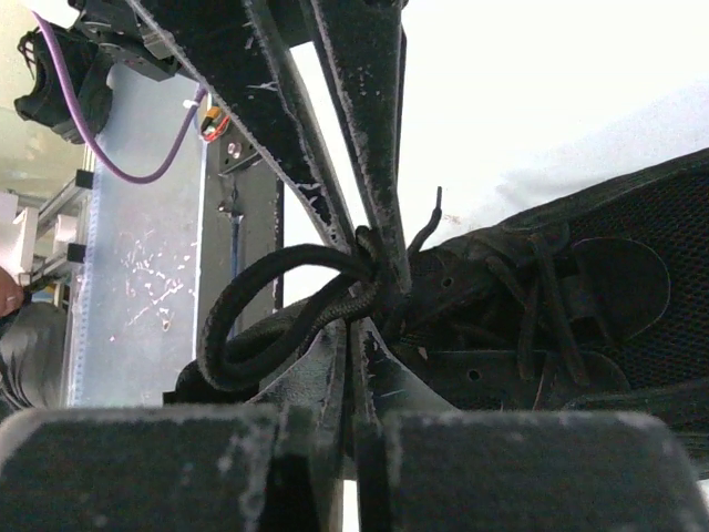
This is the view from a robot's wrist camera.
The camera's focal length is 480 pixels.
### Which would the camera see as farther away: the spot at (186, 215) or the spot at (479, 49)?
spot at (186, 215)

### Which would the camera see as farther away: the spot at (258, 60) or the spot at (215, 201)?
spot at (215, 201)

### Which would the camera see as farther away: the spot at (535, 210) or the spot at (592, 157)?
spot at (592, 157)

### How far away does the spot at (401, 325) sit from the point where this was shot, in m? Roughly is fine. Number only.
0.16

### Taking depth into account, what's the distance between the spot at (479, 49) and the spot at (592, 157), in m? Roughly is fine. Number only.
0.10

